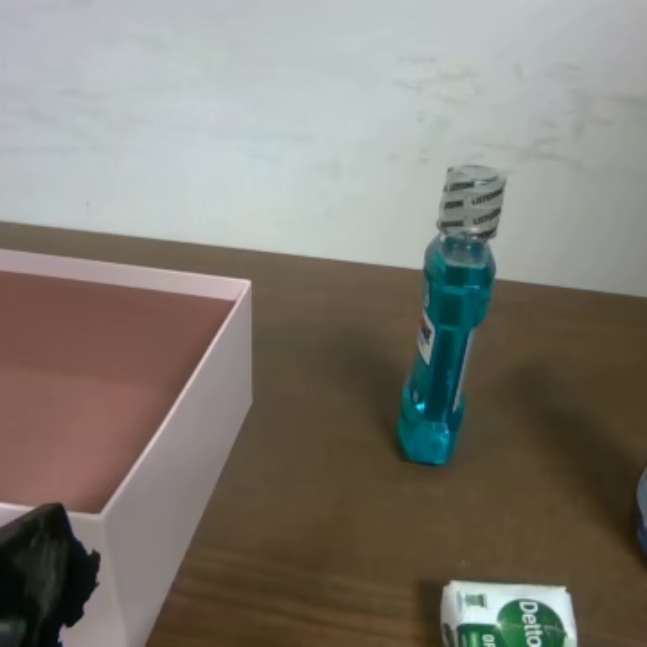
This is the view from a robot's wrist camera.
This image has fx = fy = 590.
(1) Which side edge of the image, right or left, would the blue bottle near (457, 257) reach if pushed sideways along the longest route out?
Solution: left
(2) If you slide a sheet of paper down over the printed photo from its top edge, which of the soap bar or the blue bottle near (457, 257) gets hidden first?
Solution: the blue bottle
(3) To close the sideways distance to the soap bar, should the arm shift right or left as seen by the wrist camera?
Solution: right
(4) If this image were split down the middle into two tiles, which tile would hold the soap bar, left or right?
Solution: right
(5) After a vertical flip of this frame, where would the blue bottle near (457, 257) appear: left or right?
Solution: right
